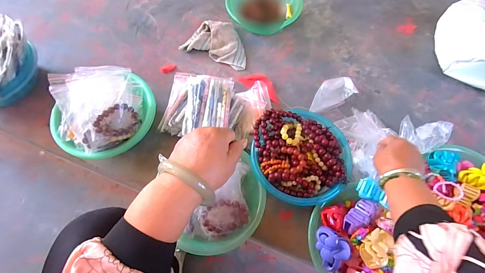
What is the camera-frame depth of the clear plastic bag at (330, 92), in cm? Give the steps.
Edges: (309, 110), (358, 92)
Actual size across the view ≈ 14.8 cm
Size in the image = sqrt((358 - 309)^2 + (110 - 92)^2) = 52 px
Focal length ≈ 250 px
Depth = focal length * actual size / size in the image = 250 * 14.8 / 52 = 71.2 cm
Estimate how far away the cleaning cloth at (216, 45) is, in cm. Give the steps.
Edges: (181, 45), (245, 68)
Actual size across the view ≈ 20.9 cm
Size in the image = sqrt((245 - 181)^2 + (68 - 45)^2) = 68 px
Depth = focal length * actual size / size in the image = 250 * 20.9 / 68 = 76.8 cm
